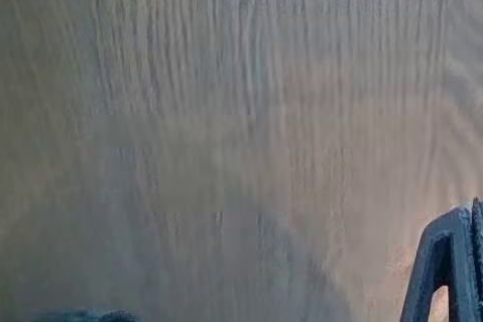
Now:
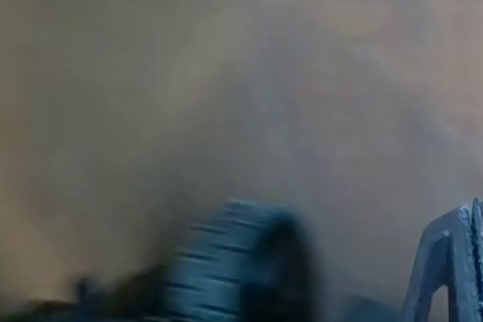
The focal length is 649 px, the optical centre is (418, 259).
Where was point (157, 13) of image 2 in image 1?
[12, 120]
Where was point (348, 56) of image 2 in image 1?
[200, 161]
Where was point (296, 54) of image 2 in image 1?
[151, 159]
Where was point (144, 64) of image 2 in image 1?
out of view
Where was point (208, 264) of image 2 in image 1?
out of view
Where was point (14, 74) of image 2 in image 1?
out of view
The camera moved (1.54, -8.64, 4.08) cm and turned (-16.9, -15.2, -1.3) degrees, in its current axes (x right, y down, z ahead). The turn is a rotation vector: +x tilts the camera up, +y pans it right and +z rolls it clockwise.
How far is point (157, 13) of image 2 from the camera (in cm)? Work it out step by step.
Same point in image 1: (12, 120)
Lens distortion: small
With the camera's turn undone = (12, 120) rotated by (16.9, 15.2, 1.3) degrees = (198, -77)
Disparity in y = -77 - 13 = -90 px
Pixels from centre = -77 - 259 = -336 px
Depth = (focal length * move down - pixels from centre * move ahead) / disparity = (649 * (-8.64) - (-336) * 4.08) / (-90) = (-5607.36 - (-1370.88)) / (-90) = -4236.48 / (-90) = 47.1 cm
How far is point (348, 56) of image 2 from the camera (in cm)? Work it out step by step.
Same point in image 1: (200, 161)
Lens distortion: small
With the camera's turn undone = (200, 161) rotated by (16.9, 15.2, 1.3) degrees = (374, -43)
Disparity in y = -43 - 56 = -99 px
Pixels from centre = -43 - 259 = -302 px
Depth = (focal length * move down - pixels from centre * move ahead) / disparity = (649 * (-8.64) - (-302) * 4.08) / (-99) = (-5607.36 - (-1232.16)) / (-99) = -4375.2 / (-99) = 44.2 cm
